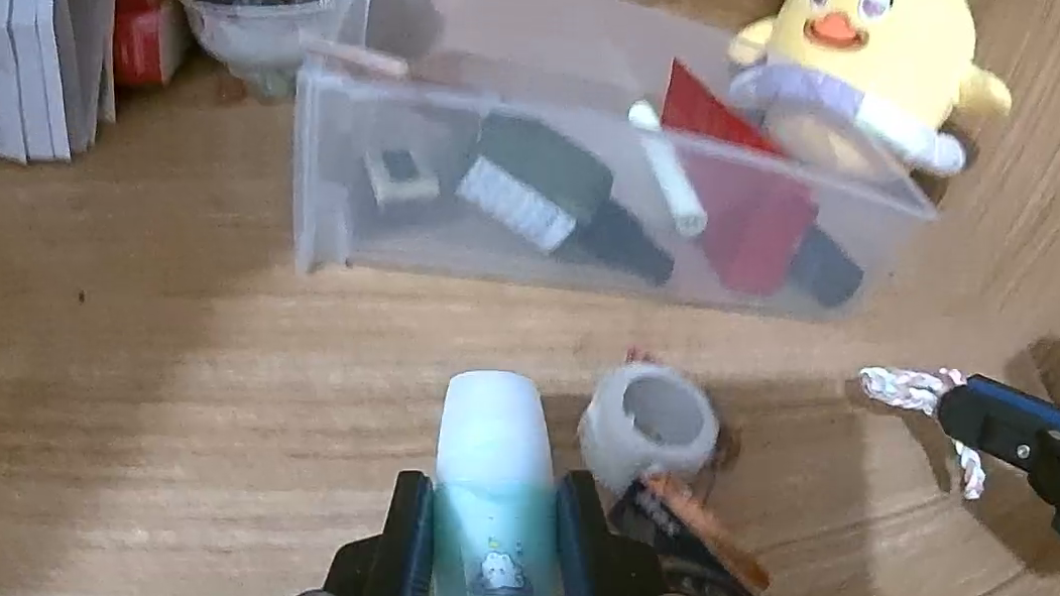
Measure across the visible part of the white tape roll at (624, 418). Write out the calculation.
True span ≈ 4.2 cm
Edges: (580, 442), (710, 404)
Span in the image = √((710 − 580)² + (442 − 404)²) = 135 px
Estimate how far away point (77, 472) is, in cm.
14.5
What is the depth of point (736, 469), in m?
0.20
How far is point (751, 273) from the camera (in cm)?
24.0
